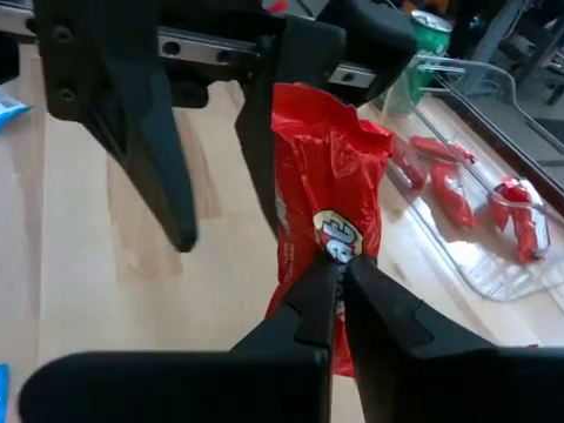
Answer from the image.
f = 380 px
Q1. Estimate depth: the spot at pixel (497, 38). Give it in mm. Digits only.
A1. 2620

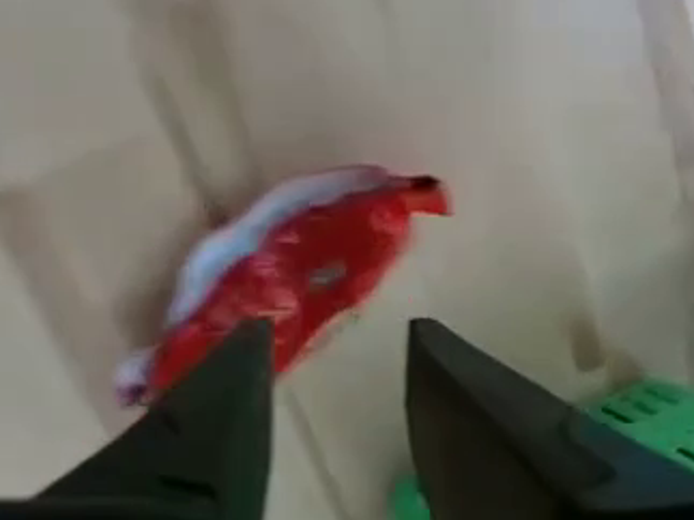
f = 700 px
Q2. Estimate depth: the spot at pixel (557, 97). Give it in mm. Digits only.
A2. 180

